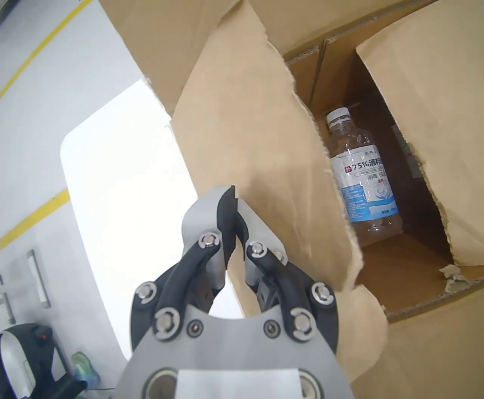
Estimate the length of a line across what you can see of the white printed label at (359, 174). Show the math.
Physical span ≈ 9.2 cm
Edge pixels: (351, 149), (374, 219)
Span in the image = √((374 − 351)² + (219 − 149)²) = 74 px
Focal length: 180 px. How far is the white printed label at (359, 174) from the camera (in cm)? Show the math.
Distance = focal length × physical span / span in the image = 180 × 9.2 / 74 = 22.4 cm
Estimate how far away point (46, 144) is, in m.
1.296
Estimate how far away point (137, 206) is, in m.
0.378
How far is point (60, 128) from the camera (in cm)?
125.9
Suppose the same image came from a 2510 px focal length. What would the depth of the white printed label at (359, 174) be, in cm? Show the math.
Distance = focal length × physical span / span in the image = 2510 × 9.2 / 74 = 312.1 cm
